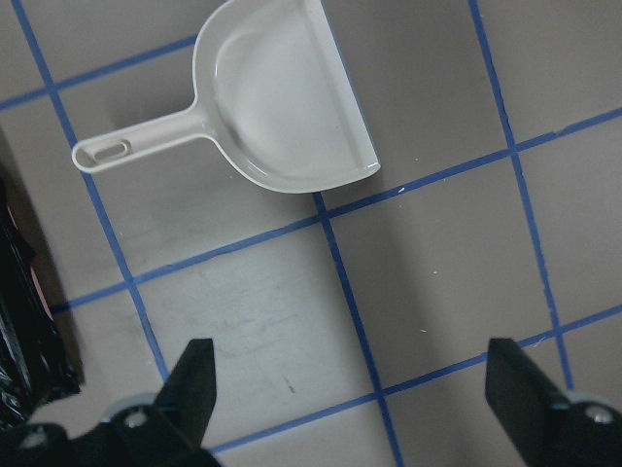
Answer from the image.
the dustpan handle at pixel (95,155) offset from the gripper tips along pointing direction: 279 mm
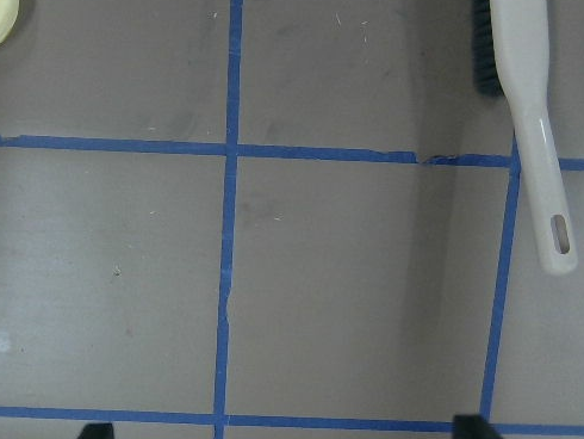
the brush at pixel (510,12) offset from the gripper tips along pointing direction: 250 mm
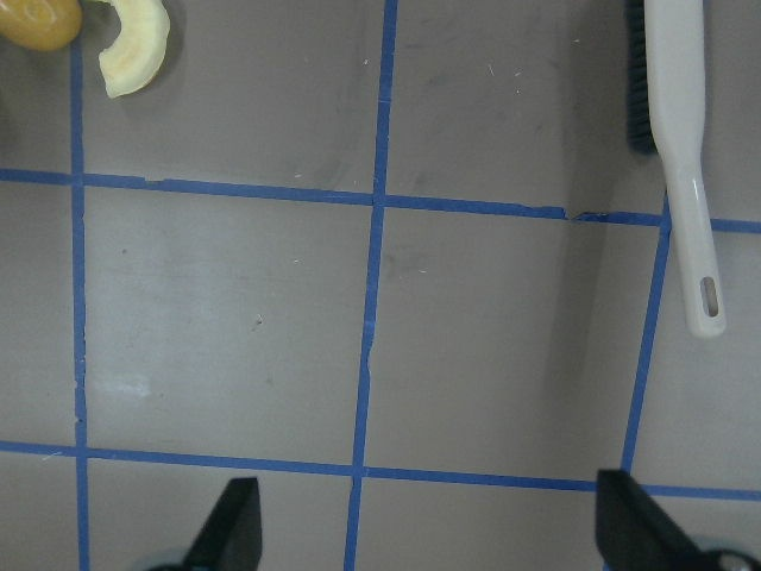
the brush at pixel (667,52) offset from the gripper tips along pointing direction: 240 mm
